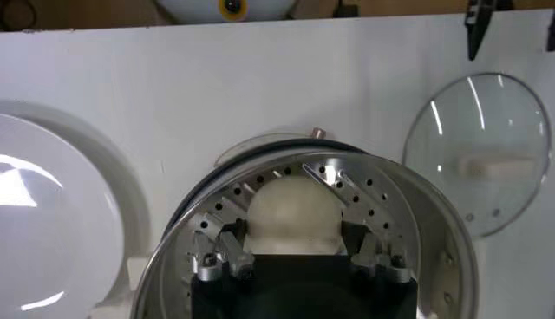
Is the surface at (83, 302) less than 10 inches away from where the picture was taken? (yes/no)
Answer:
No
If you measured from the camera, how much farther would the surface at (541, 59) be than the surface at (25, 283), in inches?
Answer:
by 3 inches
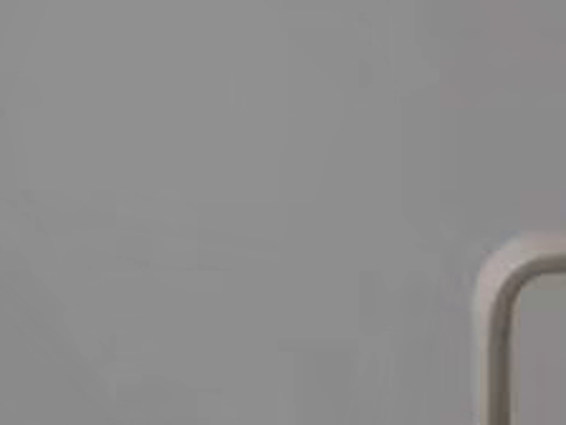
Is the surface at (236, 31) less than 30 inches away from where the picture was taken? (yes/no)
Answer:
Yes
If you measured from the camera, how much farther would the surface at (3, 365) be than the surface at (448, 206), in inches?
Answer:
by 3 inches
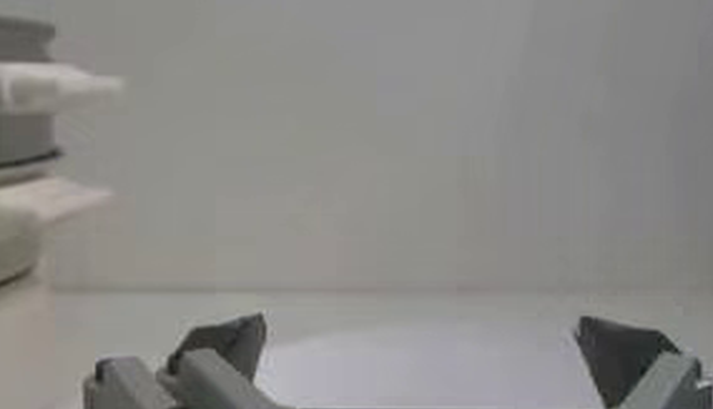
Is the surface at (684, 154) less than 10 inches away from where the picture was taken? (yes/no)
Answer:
No
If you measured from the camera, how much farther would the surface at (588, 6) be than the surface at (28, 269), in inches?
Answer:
by 10 inches
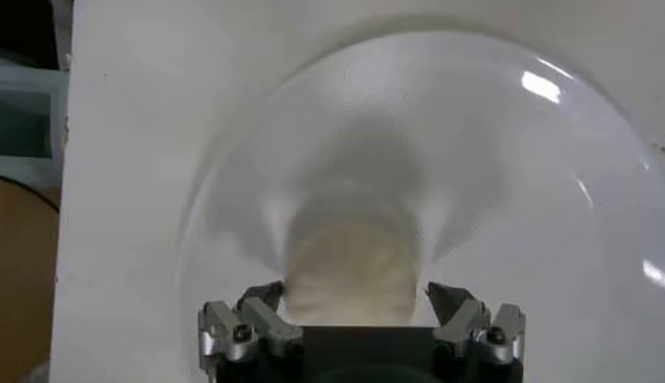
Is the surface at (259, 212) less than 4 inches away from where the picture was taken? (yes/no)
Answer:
No
